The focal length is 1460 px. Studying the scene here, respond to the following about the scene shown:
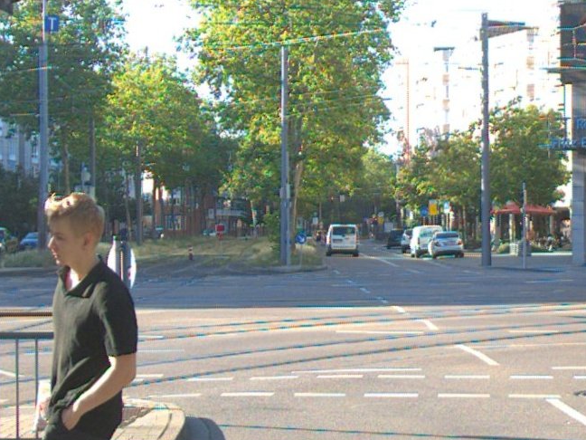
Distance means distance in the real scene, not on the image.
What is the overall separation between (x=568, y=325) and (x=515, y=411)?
1151cm

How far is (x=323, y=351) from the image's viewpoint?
763 inches

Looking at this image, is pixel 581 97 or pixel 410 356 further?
pixel 581 97

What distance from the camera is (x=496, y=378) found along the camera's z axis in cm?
1539

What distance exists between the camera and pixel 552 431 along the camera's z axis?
1127 cm

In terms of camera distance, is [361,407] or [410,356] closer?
[361,407]

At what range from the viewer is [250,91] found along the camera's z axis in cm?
6668

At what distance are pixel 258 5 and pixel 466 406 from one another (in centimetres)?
5491

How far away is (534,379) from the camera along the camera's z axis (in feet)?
50.4

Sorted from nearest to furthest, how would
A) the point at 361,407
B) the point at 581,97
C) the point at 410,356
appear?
the point at 361,407 → the point at 410,356 → the point at 581,97

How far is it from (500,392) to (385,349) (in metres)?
5.73

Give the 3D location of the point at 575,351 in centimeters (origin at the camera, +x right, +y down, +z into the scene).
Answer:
(363, 162, 1856)

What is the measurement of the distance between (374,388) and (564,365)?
3255mm

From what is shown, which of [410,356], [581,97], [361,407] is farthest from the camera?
[581,97]

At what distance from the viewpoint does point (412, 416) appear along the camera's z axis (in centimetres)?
1233

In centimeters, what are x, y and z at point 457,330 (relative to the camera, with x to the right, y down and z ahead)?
(265, 168, 2339)

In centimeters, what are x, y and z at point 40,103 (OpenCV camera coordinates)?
(-1210, -536, 7200)

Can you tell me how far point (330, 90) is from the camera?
78.9 metres

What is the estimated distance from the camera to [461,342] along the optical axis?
20.7 meters

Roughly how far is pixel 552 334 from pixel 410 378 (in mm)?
7108

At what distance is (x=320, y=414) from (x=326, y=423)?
2.21ft

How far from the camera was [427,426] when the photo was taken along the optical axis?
1172 centimetres
